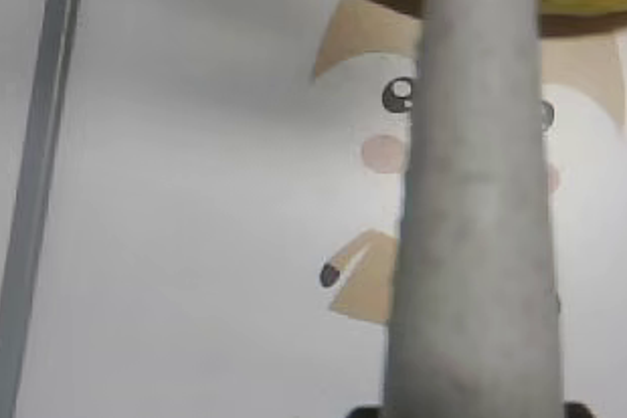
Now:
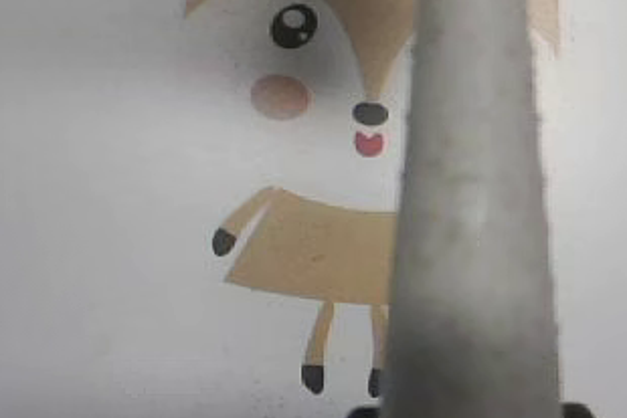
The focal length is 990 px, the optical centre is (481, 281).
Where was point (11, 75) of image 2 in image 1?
[159, 123]
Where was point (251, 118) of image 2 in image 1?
[360, 170]
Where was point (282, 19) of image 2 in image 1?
[391, 88]
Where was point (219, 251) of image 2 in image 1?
[325, 283]
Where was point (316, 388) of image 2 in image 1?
hidden
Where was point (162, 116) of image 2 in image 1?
[285, 165]
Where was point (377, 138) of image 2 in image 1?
hidden
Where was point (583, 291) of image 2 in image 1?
out of view
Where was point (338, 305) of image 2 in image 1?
hidden
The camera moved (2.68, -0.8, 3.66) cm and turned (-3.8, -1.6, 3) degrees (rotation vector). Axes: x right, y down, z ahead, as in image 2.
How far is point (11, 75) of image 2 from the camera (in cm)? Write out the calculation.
In image 1: (159, 123)
Lens distortion: small
Corrected for the turn = (159, 123) rotated by (3.8, 1.6, -3) degrees = (176, 73)
Parallax in x = 176 - 11 = 165 px
Pixels from centre = 176 - 481 = -305 px
Depth = (focal length × move right - pixels from centre × move ahead) / parallax = (990 × 2.68 - (-305) × 3.66) / 165 = (2653.2 - (-1116.3)) / 165 = 3769.5 / 165 = 22.8 cm
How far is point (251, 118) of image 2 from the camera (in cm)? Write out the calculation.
In image 1: (360, 170)
Lens distortion: small
Corrected for the turn = (360, 170) rotated by (3.8, 1.6, -3) degrees = (380, 109)
Parallax in x = 380 - 251 = 129 px
Pixels from centre = 380 - 481 = -101 px
Depth = (focal length × move right - pixels from centre × move ahead) / parallax = (990 × 2.68 - (-101) × 3.66) / 129 = (2653.2 - (-369.66)) / 129 = 3022.86 / 129 = 23.4 cm
